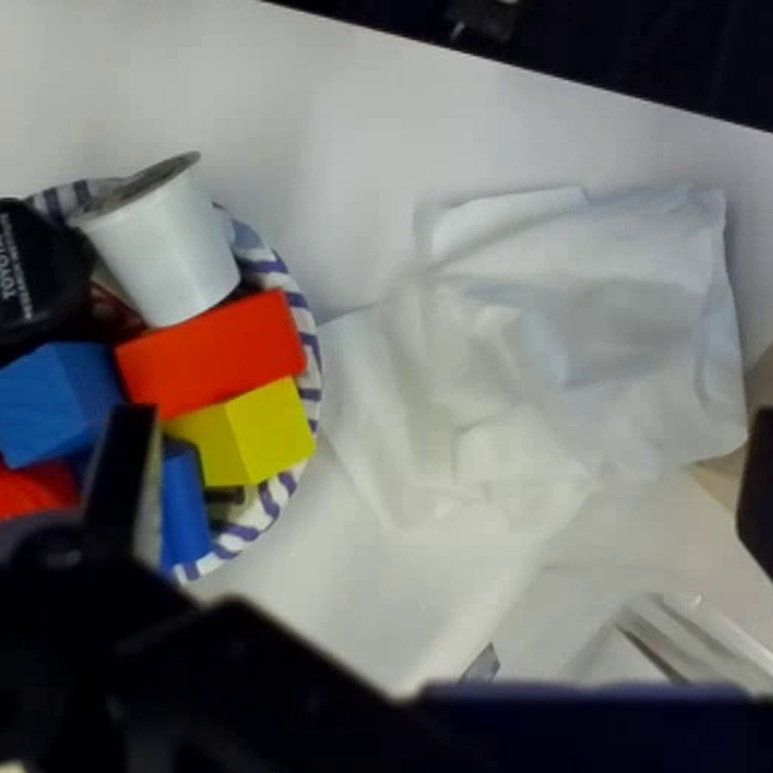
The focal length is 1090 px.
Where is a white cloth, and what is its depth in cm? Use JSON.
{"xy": [536, 376], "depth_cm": 37.7}
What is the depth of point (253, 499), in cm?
39.3
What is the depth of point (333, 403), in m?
0.420
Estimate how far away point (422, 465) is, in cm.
41.1
